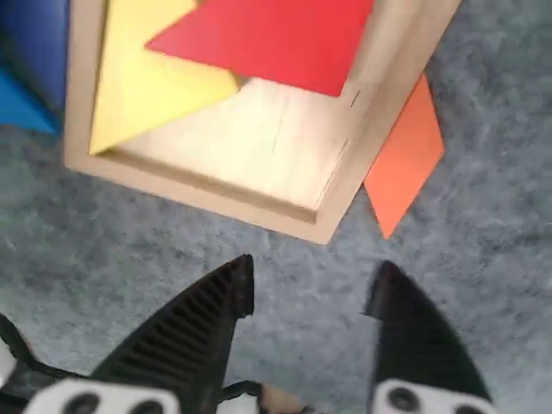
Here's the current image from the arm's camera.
Query: For the spot at pixel column 42, row 197 and the spot at pixel column 514, row 345, which is farther from the camera?
[A] the spot at pixel column 42, row 197
[B] the spot at pixel column 514, row 345
Result: [B] the spot at pixel column 514, row 345
Query: More than 2 inches between the camera and the spot at pixel column 133, row 370?
[A] No
[B] Yes
Result: [B] Yes
Query: Measure the straight-line distance from the spot at pixel column 247, row 288 to the orange parallelogram located at column 405, row 159.
[A] 1.7 inches
[B] 3.7 inches
Result: [B] 3.7 inches
